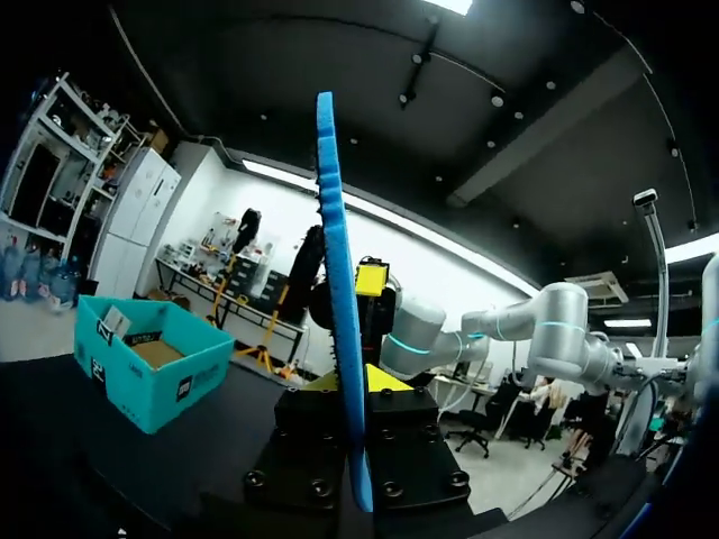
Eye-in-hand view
Input: I'd like the distance from the camera to the point at (495, 176).
A. 6.9 feet
B. 1.6 feet
C. 0.7 feet
D. 3.3 feet
Output: A
Input: distance camera the point at (383, 239)
A. 6.4 feet
B. 11.0 feet
C. 19.1 feet
D. 33.1 feet
Output: B
Input: Depth estimate for the point at (406, 249), please.
A. 11.1 feet
B. 18.2 feet
C. 4.1 feet
D. 6.8 feet
Output: A
Input: is the camera less than 4 feet away from the point at (480, 395)
A. Yes
B. No
Output: B
Input: How much distance separates the camera from the point at (479, 199)?
A. 10.2 feet
B. 5.9 feet
Output: A
Input: depth from camera for the point at (440, 245)
A. 5.0 feet
B. 2.4 feet
C. 1.1 feet
D. 10.7 feet
Output: D
Input: What's the depth to the point at (558, 245)?
A. 9.6 feet
B. 29.8 feet
C. 20.4 feet
D. 14.0 feet
Output: A
